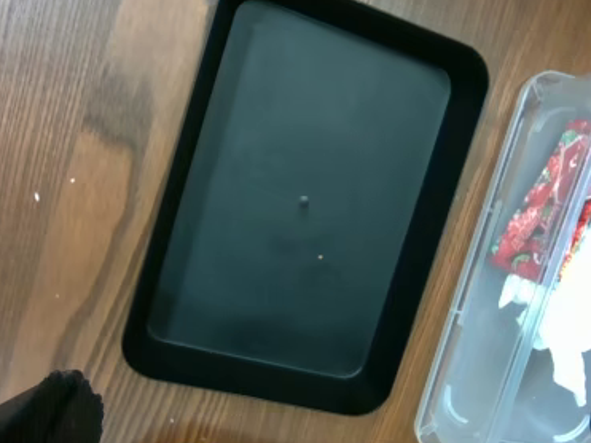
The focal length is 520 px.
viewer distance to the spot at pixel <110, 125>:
355 mm
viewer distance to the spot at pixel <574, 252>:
374 mm
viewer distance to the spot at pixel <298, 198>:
379 mm
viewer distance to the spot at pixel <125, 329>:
375 mm
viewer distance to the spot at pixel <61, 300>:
367 mm
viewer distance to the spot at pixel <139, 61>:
352 mm
